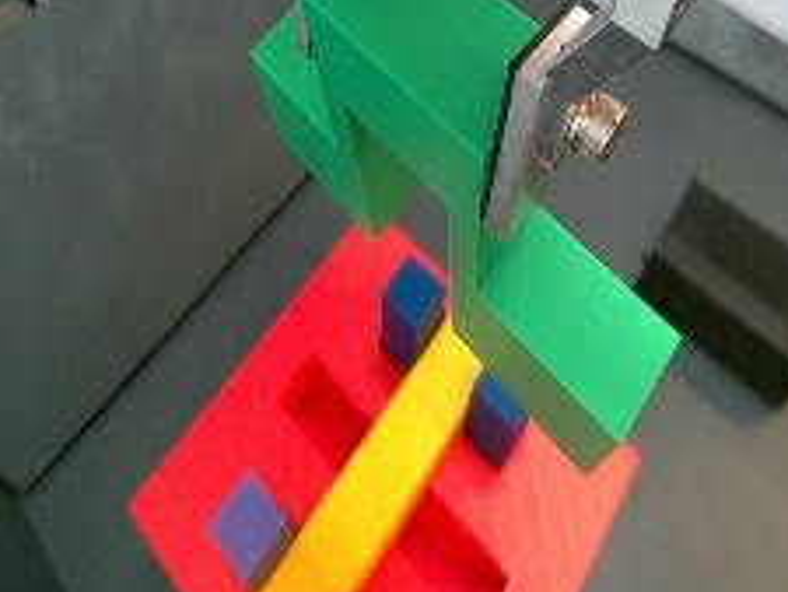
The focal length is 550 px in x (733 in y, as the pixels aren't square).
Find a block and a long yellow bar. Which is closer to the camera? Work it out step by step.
Block: at (415, 299), depth ≈ 33.5 cm
Long yellow bar: at (344, 541), depth ≈ 30.1 cm
Depths: 30.1 < 33.5
Answer: long yellow bar
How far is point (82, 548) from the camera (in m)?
0.382
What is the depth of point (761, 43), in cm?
53.5
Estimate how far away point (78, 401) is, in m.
0.411
